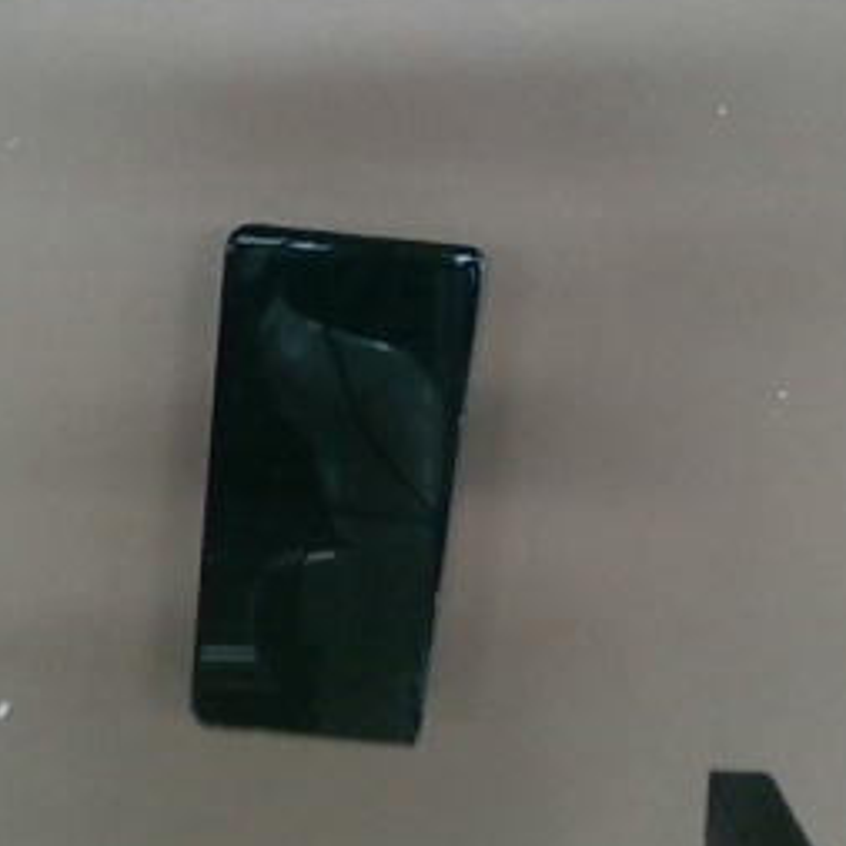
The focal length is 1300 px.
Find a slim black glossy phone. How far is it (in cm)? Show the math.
Location: (342, 349)
Edges: (209, 472), (448, 496)
Size in pixels = √((448 - 209)² + (496 - 472)²) = 240 px
Physical size ≈ 6.9 cm
Depth = focal length × physical size / size in pixels = 1300 × 6.9 / 240 = 37.4 cm
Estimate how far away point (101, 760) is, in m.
0.411
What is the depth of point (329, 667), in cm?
39.2
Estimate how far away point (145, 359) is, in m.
0.371
